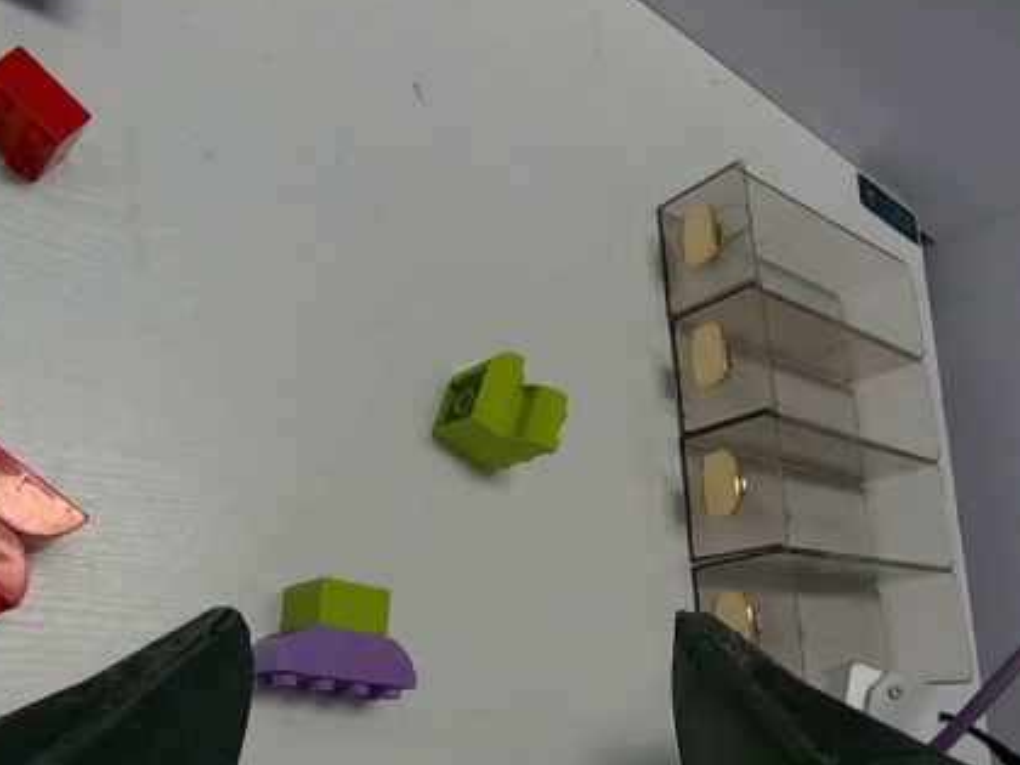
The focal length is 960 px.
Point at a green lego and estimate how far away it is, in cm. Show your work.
Pixel: (496, 418)
Edge pixels: (465, 458), (531, 383)
Span in the image = sqrt((531 - 465)^2 + (458 - 383)^2) = 100 px
Real span: about 4.8 cm
Depth = focal length * real span / span in the image = 960 * 4.8 / 100 = 46.1 cm
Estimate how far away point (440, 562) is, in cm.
45.0
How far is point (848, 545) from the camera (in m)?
0.697
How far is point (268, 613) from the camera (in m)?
0.388
